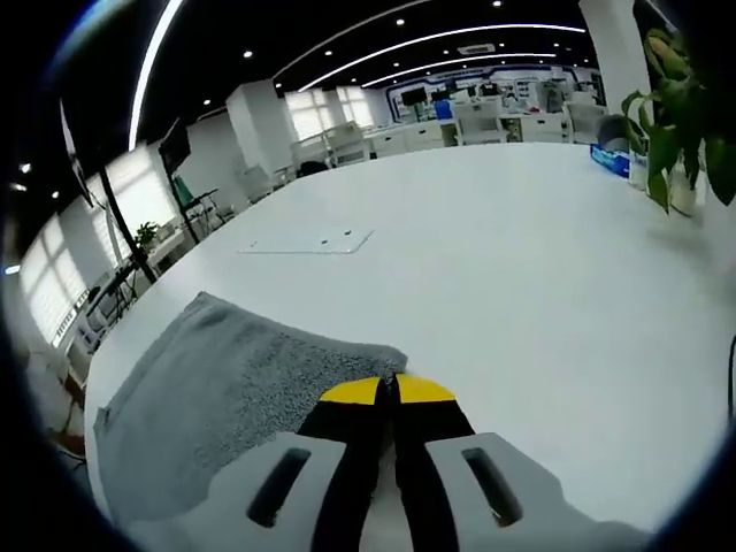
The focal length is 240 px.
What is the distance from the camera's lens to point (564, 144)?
49.5 centimetres

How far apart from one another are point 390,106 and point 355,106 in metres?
0.919

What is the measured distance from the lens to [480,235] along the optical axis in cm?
23.4

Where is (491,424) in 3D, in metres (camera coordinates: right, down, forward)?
(0.055, 0.078, 0.093)

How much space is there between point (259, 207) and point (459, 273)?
80.4 cm

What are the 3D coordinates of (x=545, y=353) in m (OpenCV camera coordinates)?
(0.096, 0.050, 0.113)

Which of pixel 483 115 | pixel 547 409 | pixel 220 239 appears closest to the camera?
pixel 547 409

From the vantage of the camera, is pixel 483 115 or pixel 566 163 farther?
pixel 483 115

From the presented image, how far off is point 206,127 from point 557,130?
562.5 cm

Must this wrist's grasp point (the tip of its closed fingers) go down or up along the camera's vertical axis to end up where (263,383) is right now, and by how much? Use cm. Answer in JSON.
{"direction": "down", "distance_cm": 2.9}

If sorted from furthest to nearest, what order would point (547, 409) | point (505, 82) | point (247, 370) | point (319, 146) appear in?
1. point (505, 82)
2. point (319, 146)
3. point (247, 370)
4. point (547, 409)

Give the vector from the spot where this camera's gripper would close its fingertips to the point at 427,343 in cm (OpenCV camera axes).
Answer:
(1.8, -0.7, 2.2)

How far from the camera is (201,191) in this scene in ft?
11.478

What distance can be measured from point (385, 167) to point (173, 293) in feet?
2.079

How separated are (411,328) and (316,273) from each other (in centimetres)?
14.1

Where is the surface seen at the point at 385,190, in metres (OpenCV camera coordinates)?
(0.009, -0.151, 0.454)

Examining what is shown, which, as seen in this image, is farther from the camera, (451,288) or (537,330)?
(451,288)

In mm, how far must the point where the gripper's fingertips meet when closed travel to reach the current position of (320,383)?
52

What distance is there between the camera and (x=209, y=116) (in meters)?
3.306

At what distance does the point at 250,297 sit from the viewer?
10.39 inches

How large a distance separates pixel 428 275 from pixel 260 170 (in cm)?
363.5

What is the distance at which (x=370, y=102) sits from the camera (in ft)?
18.096

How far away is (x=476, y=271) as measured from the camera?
0.626ft

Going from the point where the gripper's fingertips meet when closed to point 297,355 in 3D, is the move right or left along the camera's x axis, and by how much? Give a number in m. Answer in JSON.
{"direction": "left", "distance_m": 0.073}

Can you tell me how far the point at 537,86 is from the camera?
1.842m

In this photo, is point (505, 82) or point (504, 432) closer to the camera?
point (504, 432)

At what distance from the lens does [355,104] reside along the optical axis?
5.445m
